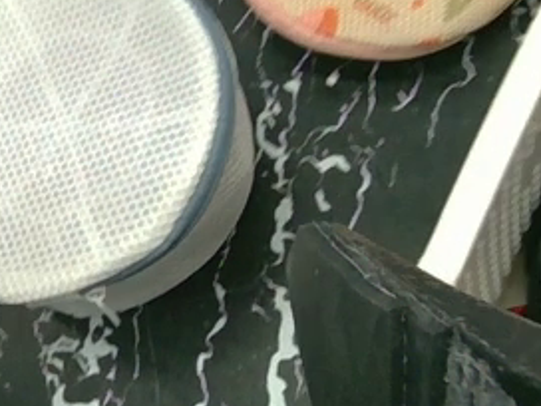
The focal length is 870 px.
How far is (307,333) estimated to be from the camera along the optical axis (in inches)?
5.75

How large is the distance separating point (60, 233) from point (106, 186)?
0.088 ft

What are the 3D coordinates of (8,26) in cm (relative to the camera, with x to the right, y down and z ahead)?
(-11.7, -7.9, 37.0)

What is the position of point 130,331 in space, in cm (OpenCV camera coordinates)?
(-7.3, 6.6, 44.8)

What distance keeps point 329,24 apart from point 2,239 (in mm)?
197

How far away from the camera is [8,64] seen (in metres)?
0.368

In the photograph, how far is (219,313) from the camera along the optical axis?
17.37 inches

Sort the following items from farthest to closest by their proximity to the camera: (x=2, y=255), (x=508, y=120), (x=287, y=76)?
(x=287, y=76), (x=2, y=255), (x=508, y=120)

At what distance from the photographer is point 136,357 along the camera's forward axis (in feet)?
1.454

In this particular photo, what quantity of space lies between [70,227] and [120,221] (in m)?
0.021

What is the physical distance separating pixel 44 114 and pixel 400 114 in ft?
0.607

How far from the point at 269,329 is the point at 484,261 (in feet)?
0.515

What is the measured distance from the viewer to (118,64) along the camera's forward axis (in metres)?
0.363

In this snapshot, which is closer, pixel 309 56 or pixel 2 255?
pixel 2 255

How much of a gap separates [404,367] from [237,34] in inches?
15.81

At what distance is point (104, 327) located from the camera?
0.451 m

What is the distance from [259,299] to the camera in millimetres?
440

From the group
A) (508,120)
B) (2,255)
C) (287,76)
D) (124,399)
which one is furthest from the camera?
(287,76)

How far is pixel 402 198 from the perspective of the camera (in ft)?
1.446

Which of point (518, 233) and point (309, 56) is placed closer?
point (518, 233)

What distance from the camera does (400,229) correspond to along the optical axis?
17.16 inches

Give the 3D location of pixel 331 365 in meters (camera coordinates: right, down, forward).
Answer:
(0.008, 0.024, 0.134)

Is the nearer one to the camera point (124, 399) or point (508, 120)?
point (508, 120)
